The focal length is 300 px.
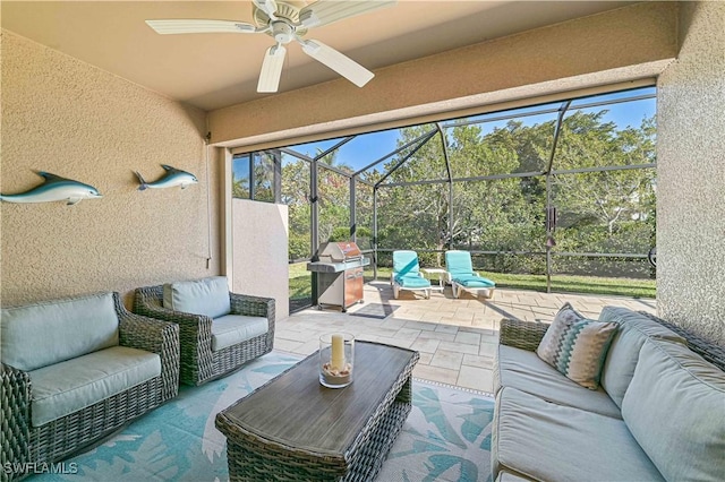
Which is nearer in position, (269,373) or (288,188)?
(269,373)

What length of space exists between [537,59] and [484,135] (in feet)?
14.6

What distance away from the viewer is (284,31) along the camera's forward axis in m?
1.62

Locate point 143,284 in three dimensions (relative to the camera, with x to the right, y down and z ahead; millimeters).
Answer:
(-2270, 452, 3107)

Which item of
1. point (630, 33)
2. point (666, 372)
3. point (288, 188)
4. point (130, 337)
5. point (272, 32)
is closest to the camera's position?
point (666, 372)

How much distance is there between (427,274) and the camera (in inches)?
280

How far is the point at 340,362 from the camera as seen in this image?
179cm

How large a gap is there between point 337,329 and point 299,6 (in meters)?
3.63

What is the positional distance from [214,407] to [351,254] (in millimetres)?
3438

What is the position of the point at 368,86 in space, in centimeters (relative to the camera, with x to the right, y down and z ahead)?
(6, -147, 286)

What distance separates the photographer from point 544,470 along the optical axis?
116 cm

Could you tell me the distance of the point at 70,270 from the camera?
2576 mm

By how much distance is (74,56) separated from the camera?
8.34 ft

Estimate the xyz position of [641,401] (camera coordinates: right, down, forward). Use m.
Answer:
(1.22, 0.70, 1.31)

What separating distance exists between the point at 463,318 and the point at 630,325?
9.92 feet

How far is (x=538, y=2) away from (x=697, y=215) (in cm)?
165

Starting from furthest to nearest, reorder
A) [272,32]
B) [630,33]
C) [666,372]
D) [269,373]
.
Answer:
1. [269,373]
2. [630,33]
3. [272,32]
4. [666,372]

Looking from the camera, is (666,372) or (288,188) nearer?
(666,372)

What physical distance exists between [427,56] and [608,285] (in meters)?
5.90

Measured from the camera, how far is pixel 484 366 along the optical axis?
3076mm

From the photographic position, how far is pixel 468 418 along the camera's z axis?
223 cm

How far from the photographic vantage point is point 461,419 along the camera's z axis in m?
2.21
